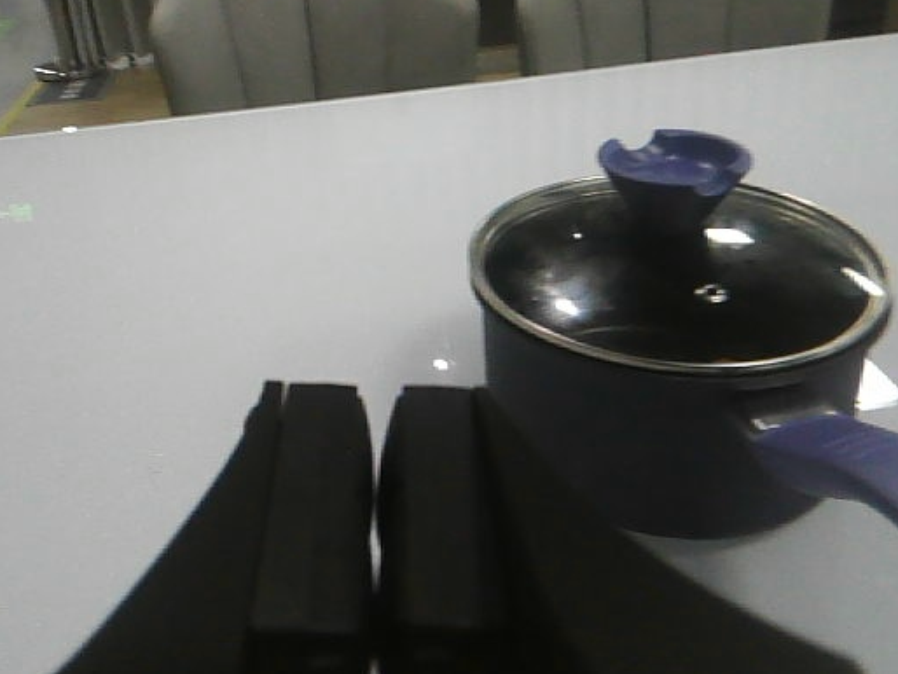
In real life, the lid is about 17 centimetres long.
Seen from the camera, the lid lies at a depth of 36 centimetres.
